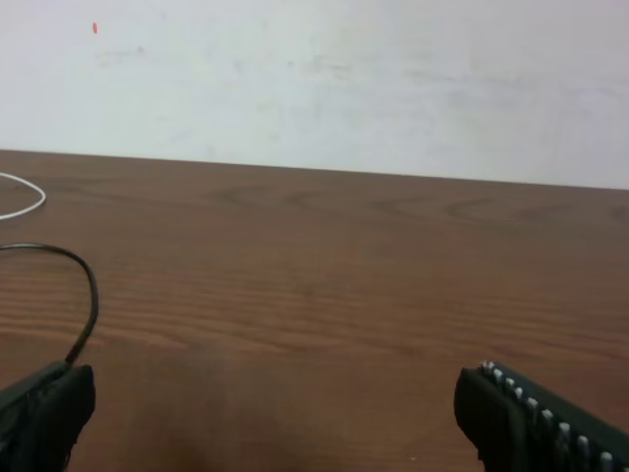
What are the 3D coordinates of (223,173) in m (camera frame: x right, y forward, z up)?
(-0.125, 0.573, 0.085)

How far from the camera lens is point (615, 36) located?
0.574 m

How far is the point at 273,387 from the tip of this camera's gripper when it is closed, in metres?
0.208

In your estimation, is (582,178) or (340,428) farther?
(582,178)

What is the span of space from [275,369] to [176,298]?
11.0 centimetres

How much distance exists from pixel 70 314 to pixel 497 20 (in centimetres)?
58.1

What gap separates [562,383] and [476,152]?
0.385 metres

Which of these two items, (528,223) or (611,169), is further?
(611,169)

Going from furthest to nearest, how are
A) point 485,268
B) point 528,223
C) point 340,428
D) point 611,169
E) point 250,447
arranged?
point 611,169 → point 528,223 → point 485,268 → point 340,428 → point 250,447

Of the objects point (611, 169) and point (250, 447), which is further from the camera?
point (611, 169)

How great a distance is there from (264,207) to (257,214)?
20 mm

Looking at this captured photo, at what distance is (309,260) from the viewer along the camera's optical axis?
1.394 feet

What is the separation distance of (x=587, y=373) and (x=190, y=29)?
1.765ft

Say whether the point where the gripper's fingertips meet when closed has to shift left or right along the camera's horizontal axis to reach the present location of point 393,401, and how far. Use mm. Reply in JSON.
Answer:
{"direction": "right", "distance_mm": 63}

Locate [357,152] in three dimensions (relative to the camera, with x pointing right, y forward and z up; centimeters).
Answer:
(5.9, 61.5, 11.9)

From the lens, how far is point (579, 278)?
1.509ft

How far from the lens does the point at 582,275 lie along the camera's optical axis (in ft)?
1.527

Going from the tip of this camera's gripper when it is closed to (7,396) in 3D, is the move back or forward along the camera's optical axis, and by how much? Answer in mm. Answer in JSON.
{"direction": "back", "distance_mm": 24}

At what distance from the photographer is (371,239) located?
18.68 inches

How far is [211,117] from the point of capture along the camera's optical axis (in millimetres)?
569

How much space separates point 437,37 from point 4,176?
0.569 metres

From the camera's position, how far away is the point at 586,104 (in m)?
0.615

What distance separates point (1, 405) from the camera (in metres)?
0.068

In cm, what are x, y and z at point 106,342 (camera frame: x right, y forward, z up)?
(-15.3, 30.1, -7.9)

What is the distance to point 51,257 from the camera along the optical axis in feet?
1.231

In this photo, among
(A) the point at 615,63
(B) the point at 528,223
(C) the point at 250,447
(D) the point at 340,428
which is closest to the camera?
(C) the point at 250,447

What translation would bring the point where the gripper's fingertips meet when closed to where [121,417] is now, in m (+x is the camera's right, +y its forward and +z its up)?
(-0.111, 0.158, -0.079)
